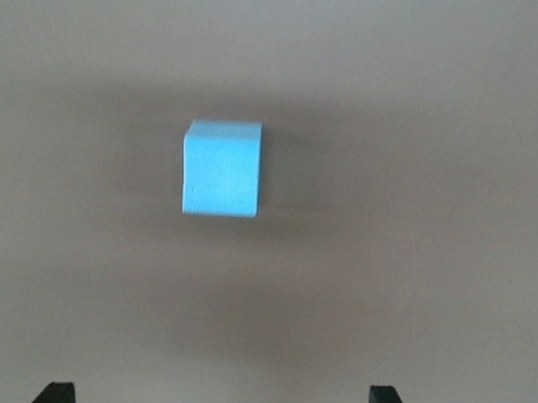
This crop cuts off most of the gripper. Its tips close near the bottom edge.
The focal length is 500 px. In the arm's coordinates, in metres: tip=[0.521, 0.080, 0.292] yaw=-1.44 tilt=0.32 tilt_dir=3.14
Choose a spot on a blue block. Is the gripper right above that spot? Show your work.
Blue block: at (221, 150)
Going straight down, the gripper lands at: (254, 167)
Offset right in the picture ≈ -0.024 m
Offset up in the picture ≈ 0.013 m
Picture right, in the arm's axes = (cos(yaw), sin(yaw)) = (cos(-1.44), sin(-1.44)) = (0.130, -0.991)
Picture up, in the arm's axes = (-sin(yaw), cos(yaw)) = (0.991, 0.130)
Move = offset right × picture right + offset up × picture up = -0.024 × (0.130, -0.991) + 0.013 × (0.991, 0.130) = (0.010, 0.025) m
Goal = tip + move = (0.521, 0.080) + (0.010, 0.025) = (0.531, 0.105) m
Length of the move = √(0.010² + 0.025²) = 0.027 m
Lined up (within 0.02 m)? 0.027 ≥ 0.02, so no
